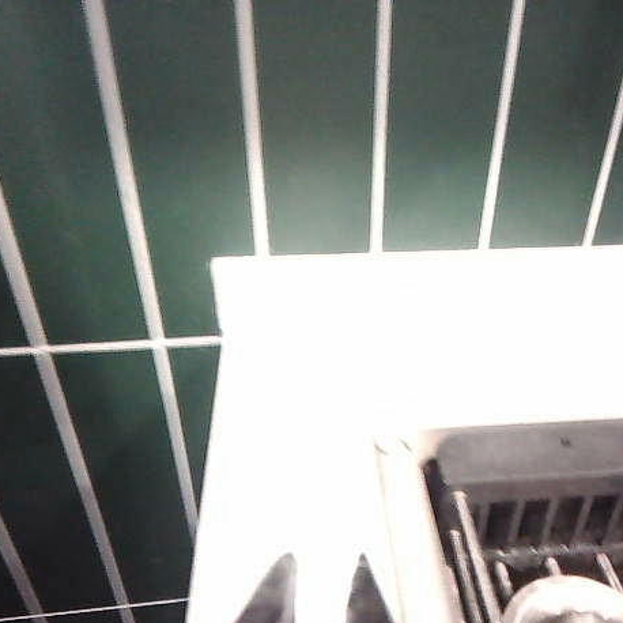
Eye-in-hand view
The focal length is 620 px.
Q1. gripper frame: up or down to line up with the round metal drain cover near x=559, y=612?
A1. Down.

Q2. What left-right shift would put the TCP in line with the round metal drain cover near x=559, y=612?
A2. Right 99 millimeters.

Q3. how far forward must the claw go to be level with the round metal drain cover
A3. 148 millimeters.

